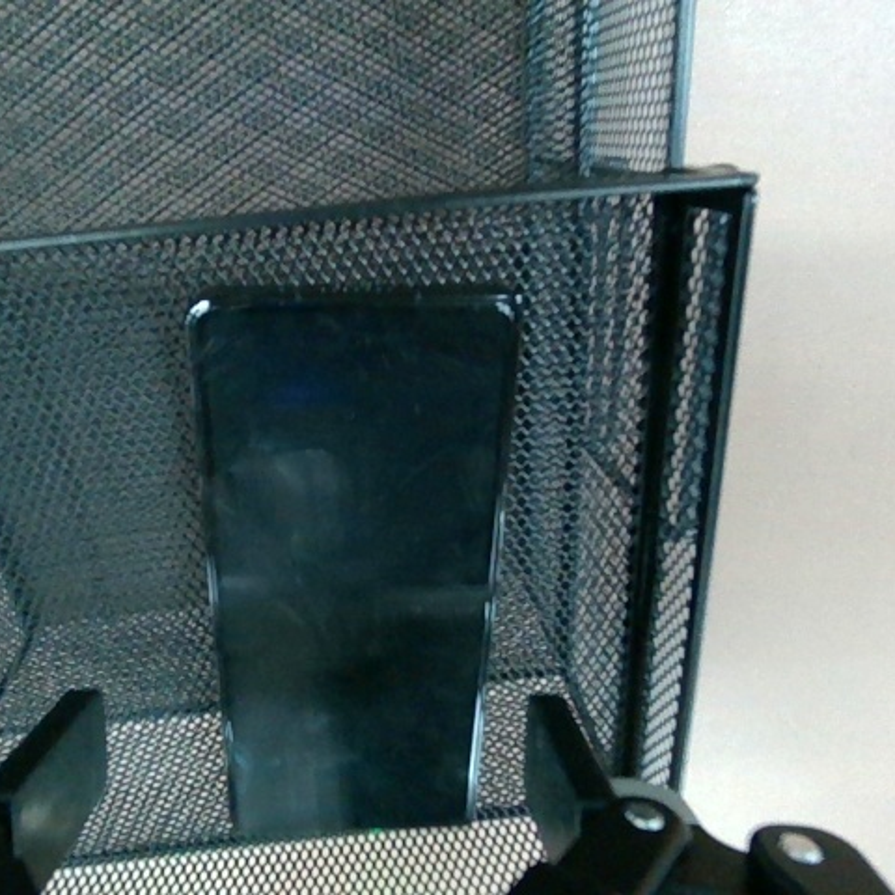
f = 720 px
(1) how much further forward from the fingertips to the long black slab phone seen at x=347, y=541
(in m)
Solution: 0.011 meters
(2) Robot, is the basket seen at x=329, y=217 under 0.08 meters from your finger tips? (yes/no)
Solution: no
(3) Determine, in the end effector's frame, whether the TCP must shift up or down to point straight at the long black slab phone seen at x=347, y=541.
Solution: up
